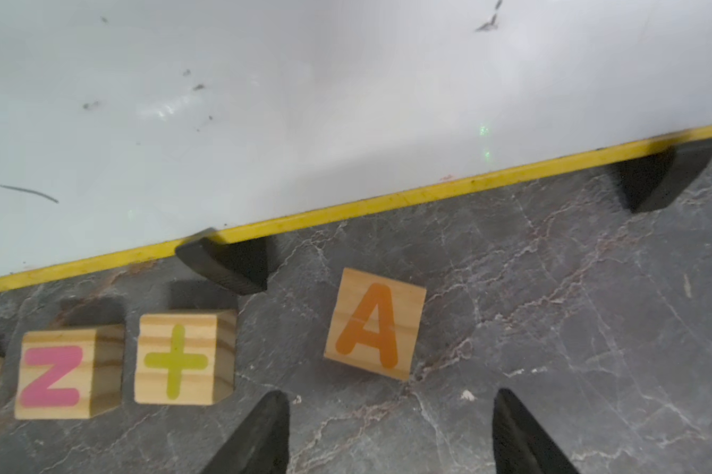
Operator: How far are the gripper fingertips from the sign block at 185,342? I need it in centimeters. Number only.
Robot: 8.3
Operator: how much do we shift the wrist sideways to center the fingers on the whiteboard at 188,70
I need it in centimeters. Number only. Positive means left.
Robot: 5.2
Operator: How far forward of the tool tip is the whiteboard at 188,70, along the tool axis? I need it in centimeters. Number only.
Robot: 3.4
